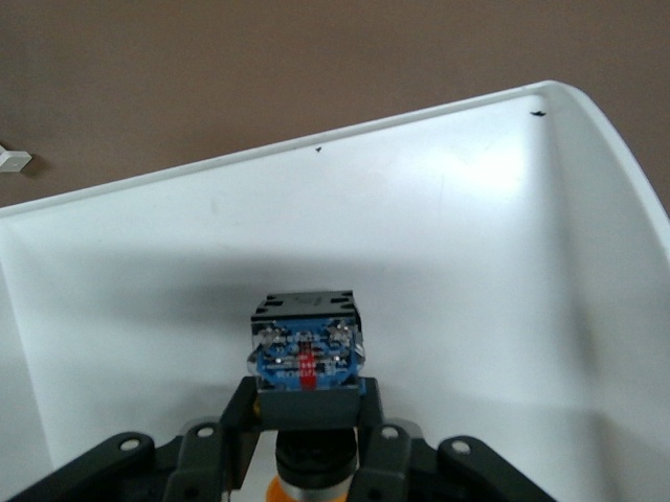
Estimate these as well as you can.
Do you think pixel <104, 59> or pixel <114, 207> is closer to the camera?
=> pixel <114, 207>
I'm wondering how far pixel <425, 329> is from the drawer floor near <450, 241>. In metres, please.
=> 0.042
Pixel <163, 104> or the drawer floor near <450, 241>: which one is nearer the camera?
=> drawer floor near <450, 241>
Could you estimate how far pixel <51, 345> is from the camera, in metres?
=> 0.206
